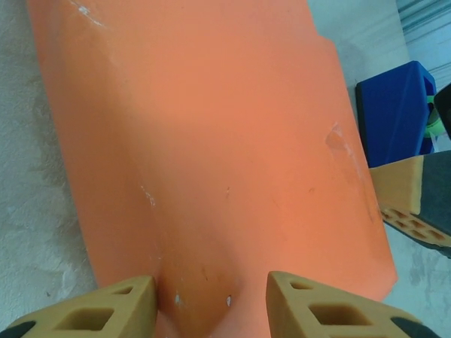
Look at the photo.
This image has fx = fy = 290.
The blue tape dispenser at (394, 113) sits 32.6 centimeters from the gripper's fingertips.
